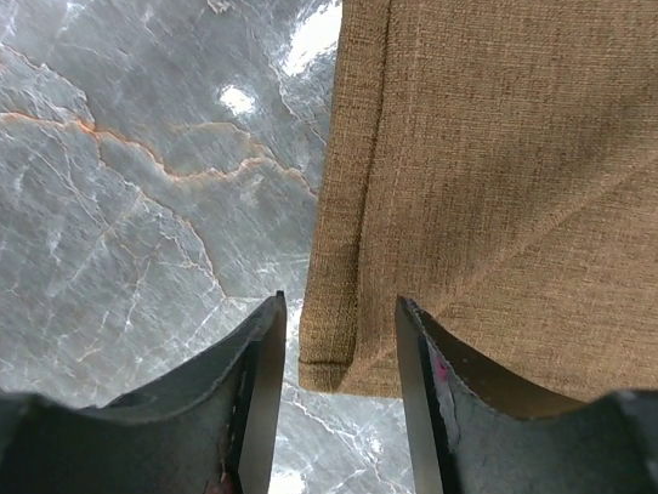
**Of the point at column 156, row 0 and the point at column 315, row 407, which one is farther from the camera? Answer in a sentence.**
Comparing the point at column 315, row 407 with the point at column 156, row 0, the object at greater depth is the point at column 315, row 407.

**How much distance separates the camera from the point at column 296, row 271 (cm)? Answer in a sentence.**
From where the picture was taken, the point at column 296, row 271 is about 18.5 cm away.

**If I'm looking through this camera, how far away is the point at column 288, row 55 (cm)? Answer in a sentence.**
The point at column 288, row 55 has a depth from the camera of 15.8 cm.

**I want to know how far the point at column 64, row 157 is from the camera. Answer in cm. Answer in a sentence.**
The z-distance from the camera to the point at column 64, row 157 is 18.2 cm.

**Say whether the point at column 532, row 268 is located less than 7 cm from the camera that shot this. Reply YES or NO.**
NO

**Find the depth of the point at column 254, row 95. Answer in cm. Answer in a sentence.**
The range from the camera to the point at column 254, row 95 is 16.4 cm.

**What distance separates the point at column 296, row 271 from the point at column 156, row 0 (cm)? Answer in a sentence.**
Between the point at column 296, row 271 and the point at column 156, row 0, the distance is 10.6 cm.

